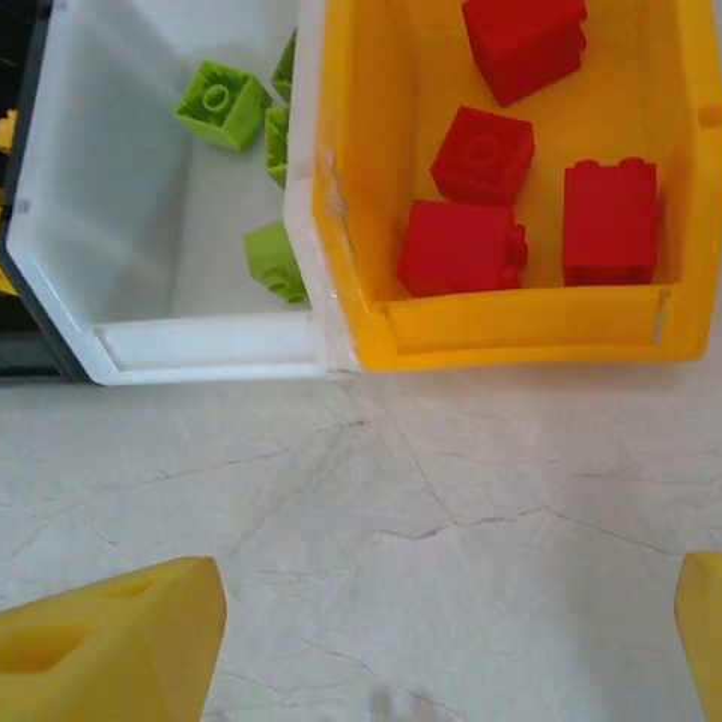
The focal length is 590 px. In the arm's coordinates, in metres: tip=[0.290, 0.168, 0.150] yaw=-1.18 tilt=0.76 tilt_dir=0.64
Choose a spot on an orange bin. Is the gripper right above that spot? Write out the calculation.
Orange bin: pixel (521, 355)
Spot straight below the gripper: (532, 549)
Error right in the image ≈ 0.003 m
Error up in the image ≈ 0.066 m
Image right, in the arm's axes = (cos(yaw), sin(yaw)) = (cos(-1.18), sin(-1.18)) = (0.381, -0.925)
Image up, in the arm's axes = (-sin(yaw), cos(yaw)) = (0.925, 0.381)
Move = error right × image right + error up × image up = 0.003 × (0.381, -0.925) + 0.066 × (0.925, 0.381) = (0.062, 0.022) m
Target = tip + move = (0.290, 0.168) + (0.062, 0.022) = (0.352, 0.190) m
Distance to move = √(0.062² + 0.022²) = 0.066 m
Lined up (within 0.02 m)? 0.066 ≥ 0.02, so no
